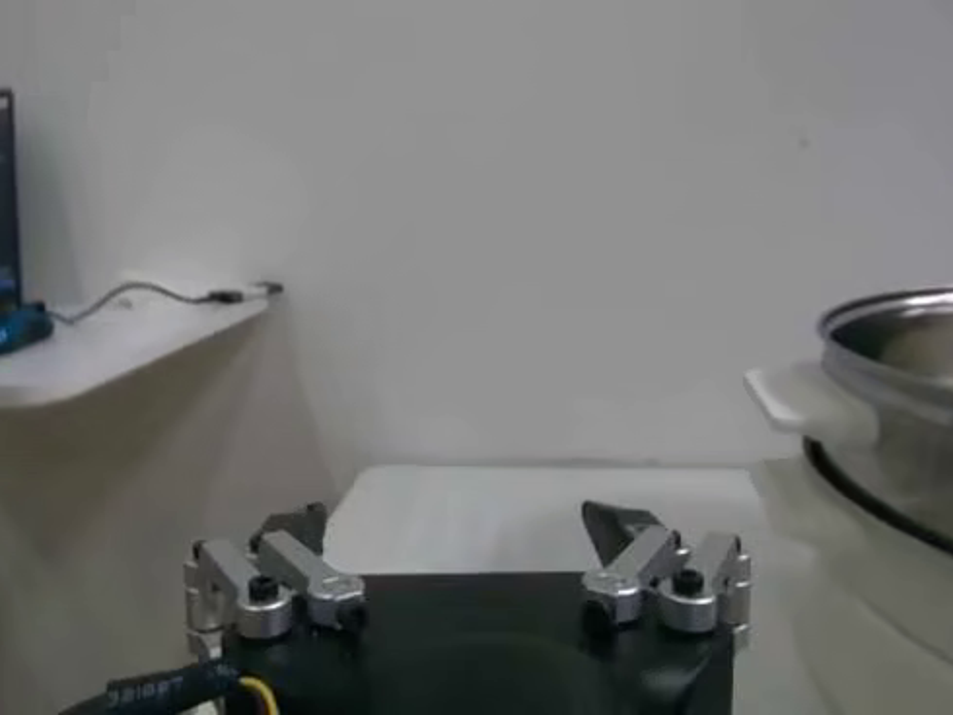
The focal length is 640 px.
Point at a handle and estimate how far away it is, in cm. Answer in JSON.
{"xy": [808, 405], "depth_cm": 31.9}
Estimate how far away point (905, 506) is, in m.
0.286
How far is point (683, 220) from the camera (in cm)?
62.8
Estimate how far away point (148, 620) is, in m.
0.946
